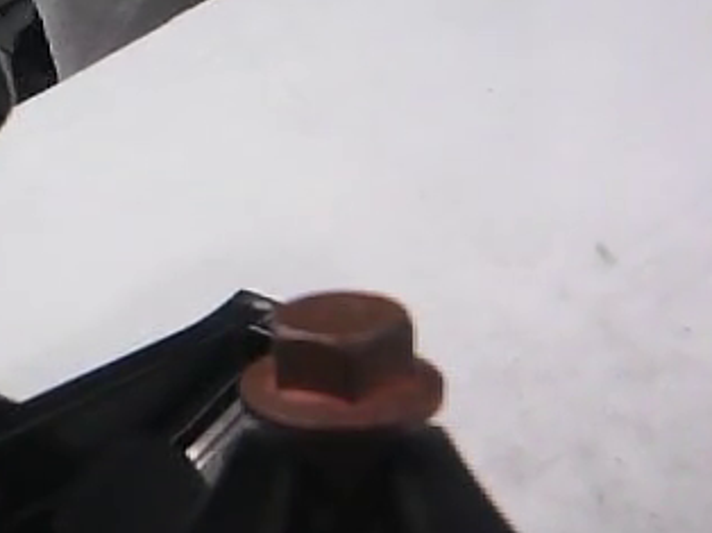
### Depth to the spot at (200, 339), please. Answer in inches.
8.0 inches.

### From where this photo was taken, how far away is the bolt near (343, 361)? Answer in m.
0.111 metres.

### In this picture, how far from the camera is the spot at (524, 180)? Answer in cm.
49.5 centimetres.

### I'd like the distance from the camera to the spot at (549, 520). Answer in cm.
36.5 centimetres.

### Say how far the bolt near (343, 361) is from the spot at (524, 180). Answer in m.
0.395 metres.

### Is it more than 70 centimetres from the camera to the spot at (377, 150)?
No.

